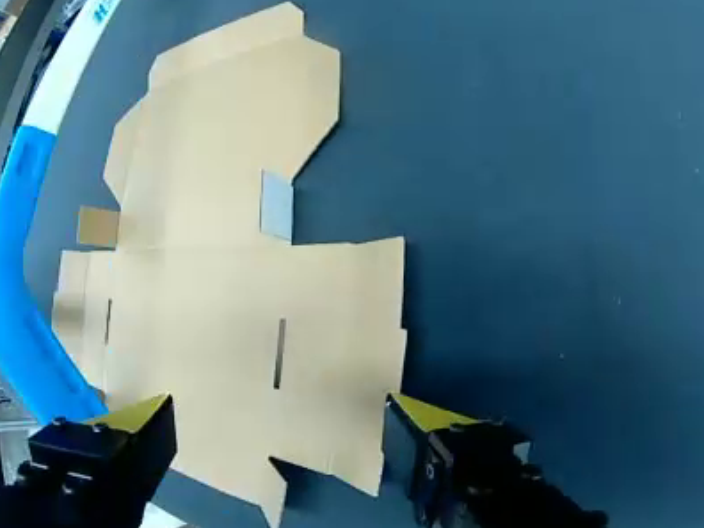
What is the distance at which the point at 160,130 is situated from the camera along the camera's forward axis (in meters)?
0.309

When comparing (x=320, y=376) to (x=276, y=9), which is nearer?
(x=320, y=376)

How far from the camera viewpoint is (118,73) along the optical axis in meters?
0.372

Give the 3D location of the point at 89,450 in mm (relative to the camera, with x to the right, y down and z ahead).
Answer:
(-54, 41, 58)

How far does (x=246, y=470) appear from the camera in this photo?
22.0cm

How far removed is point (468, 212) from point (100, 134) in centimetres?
41.5

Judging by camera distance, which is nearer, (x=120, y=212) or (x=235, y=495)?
(x=235, y=495)

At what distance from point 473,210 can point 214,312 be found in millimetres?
184

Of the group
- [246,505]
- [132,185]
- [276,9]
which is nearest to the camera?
[246,505]

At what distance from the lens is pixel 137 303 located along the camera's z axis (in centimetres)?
28.3

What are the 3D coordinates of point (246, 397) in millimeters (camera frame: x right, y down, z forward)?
(-68, 89, 230)

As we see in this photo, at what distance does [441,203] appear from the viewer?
0.207m

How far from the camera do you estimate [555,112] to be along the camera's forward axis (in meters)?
0.189

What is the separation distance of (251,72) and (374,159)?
5.69 inches

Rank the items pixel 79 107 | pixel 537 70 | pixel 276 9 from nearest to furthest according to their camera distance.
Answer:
pixel 537 70 < pixel 276 9 < pixel 79 107

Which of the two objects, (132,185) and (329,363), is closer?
(329,363)

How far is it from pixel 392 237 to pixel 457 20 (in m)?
0.166

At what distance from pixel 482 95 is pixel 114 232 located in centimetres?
33.4

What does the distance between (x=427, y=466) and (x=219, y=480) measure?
213mm

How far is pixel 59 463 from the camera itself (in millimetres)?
53

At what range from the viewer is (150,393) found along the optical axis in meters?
0.262

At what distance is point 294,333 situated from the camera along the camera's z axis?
22.6cm

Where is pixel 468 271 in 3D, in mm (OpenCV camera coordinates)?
(63, 4, 196)
